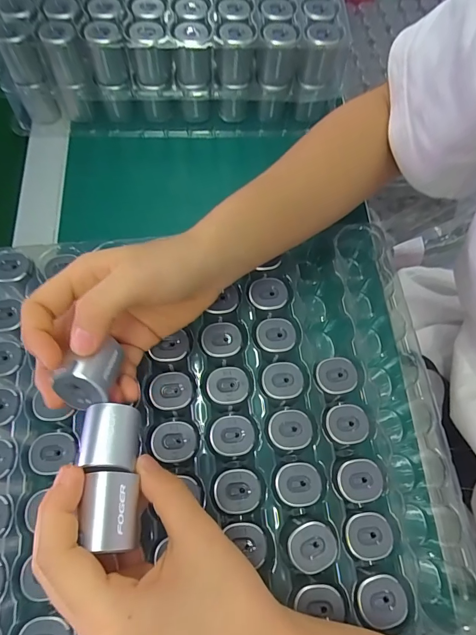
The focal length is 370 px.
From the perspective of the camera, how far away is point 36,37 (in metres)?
0.363

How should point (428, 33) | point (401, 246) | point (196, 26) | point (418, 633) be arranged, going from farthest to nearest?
1. point (401, 246)
2. point (196, 26)
3. point (428, 33)
4. point (418, 633)

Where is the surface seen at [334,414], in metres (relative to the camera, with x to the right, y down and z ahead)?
(0.067, 0.069, 0.248)

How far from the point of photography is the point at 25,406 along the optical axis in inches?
9.51

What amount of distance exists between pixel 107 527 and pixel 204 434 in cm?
9.4

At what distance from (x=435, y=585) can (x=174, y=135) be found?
46.5 cm

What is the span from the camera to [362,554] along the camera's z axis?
0.209 metres

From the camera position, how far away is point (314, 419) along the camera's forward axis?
0.806 ft

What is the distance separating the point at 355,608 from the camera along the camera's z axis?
0.637 ft

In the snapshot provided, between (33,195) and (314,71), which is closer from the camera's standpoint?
(314,71)

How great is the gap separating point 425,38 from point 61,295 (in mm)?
289

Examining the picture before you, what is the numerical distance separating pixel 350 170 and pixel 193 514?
267mm

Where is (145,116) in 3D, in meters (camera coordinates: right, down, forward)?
(-0.097, -0.204, 0.417)

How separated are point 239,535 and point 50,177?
0.441m

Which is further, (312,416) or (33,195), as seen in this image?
(33,195)

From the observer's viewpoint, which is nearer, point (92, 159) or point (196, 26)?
point (196, 26)

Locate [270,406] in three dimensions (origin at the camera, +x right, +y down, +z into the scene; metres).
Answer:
(0.023, 0.063, 0.249)

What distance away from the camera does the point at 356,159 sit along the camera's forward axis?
0.987ft

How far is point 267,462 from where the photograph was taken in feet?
0.758

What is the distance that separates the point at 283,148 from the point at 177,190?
0.462 ft

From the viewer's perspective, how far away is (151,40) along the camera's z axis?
1.190ft

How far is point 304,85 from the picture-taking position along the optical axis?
39.9cm

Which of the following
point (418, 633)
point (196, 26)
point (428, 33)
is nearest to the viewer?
point (418, 633)
